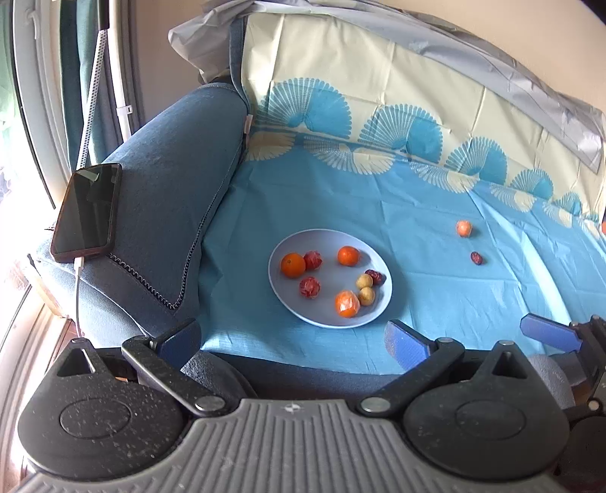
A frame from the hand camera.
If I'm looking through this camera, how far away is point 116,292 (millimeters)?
239 millimeters.
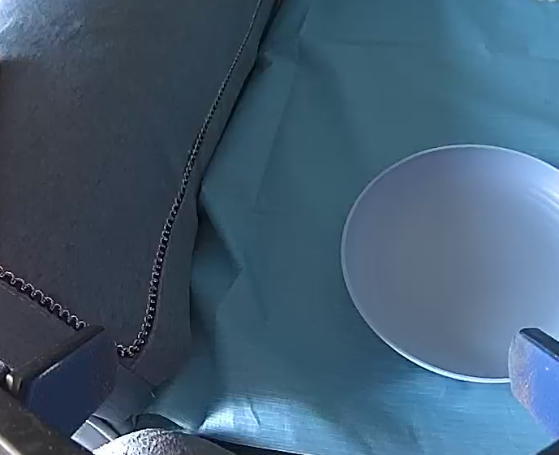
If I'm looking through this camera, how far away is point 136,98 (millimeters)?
387 millimeters.
